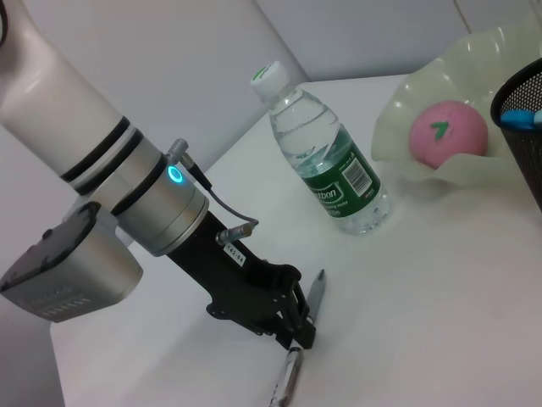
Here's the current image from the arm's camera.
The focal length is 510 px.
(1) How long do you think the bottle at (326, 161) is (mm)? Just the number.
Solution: 181
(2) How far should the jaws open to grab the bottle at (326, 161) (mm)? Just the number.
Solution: 59
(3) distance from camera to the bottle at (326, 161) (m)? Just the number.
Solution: 0.447
